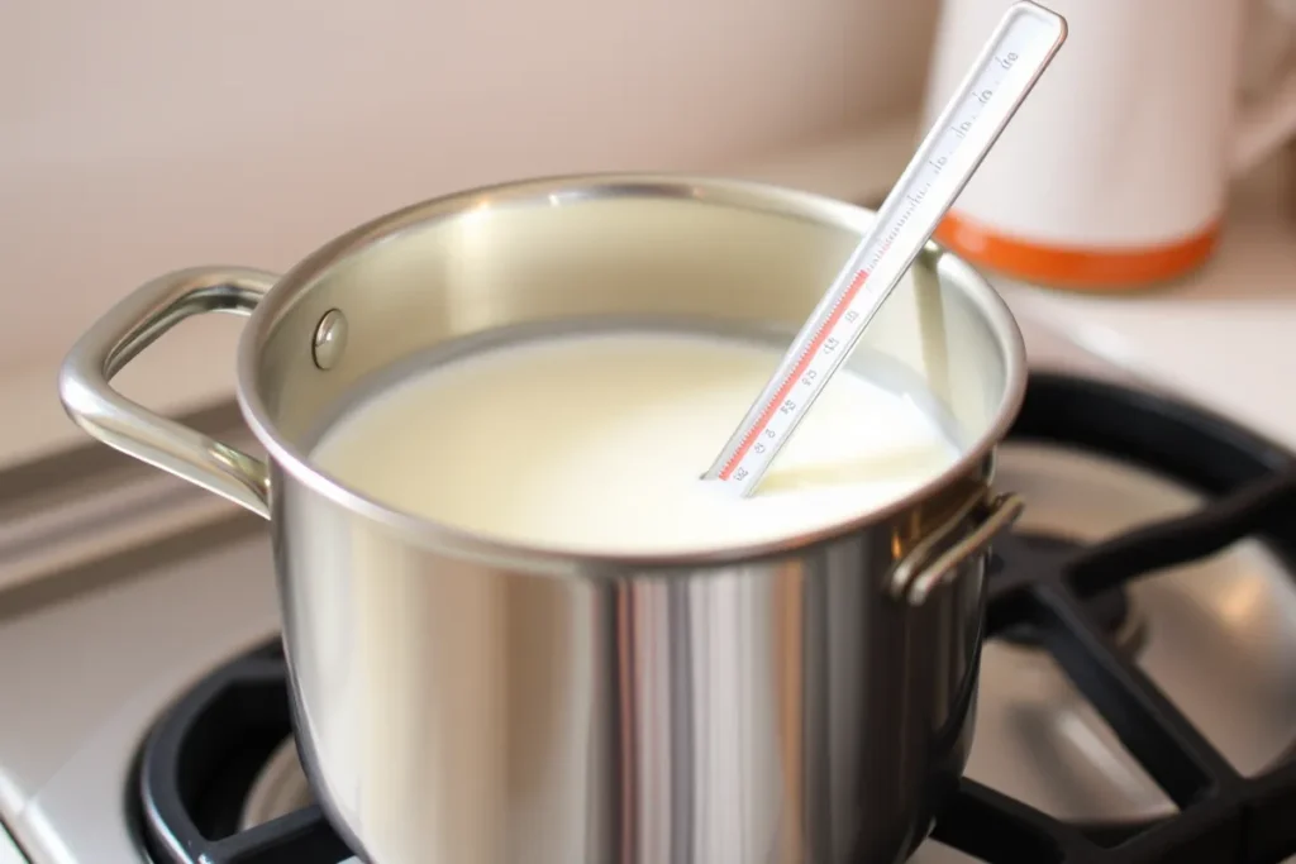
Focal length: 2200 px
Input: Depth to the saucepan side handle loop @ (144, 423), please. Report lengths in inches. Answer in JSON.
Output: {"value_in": 19.6}
